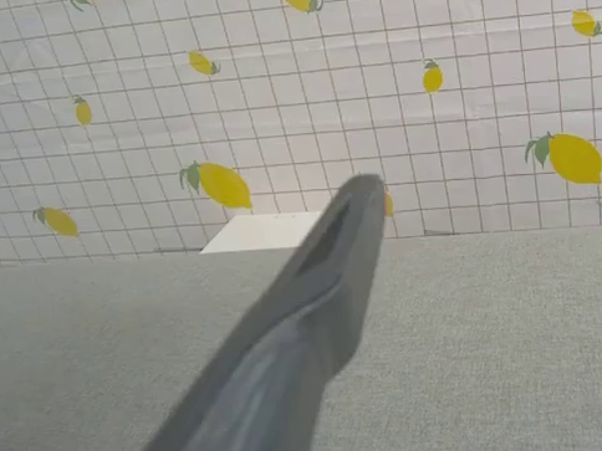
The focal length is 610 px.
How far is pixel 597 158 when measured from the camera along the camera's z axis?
84.4cm

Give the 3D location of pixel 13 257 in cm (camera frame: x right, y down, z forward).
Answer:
(-51.5, 5.2, 134.5)

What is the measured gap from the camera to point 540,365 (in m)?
0.31

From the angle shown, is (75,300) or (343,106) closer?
(75,300)

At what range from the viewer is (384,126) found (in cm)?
94.3

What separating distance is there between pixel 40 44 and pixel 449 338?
0.94 meters

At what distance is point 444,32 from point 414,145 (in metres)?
0.19

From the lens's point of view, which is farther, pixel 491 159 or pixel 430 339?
pixel 491 159

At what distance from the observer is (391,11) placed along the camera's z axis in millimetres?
852

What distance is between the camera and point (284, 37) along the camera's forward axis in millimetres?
931

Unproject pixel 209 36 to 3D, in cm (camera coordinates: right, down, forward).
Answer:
(-13.5, -28.6, 97.3)

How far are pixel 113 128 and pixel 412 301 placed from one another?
2.741 feet

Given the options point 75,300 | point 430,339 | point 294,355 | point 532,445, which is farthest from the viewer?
point 75,300

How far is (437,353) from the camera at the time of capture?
0.34 meters

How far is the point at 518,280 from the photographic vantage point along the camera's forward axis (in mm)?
384

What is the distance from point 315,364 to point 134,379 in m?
0.34

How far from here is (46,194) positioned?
1237mm

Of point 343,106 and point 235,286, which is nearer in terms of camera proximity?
point 235,286

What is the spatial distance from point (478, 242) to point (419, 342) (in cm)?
12.1

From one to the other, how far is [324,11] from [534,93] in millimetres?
331

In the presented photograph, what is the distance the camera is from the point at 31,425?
395mm

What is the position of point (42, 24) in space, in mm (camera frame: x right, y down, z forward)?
(-391, -317, 1061)

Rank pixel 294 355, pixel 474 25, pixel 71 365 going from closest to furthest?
pixel 294 355 → pixel 71 365 → pixel 474 25
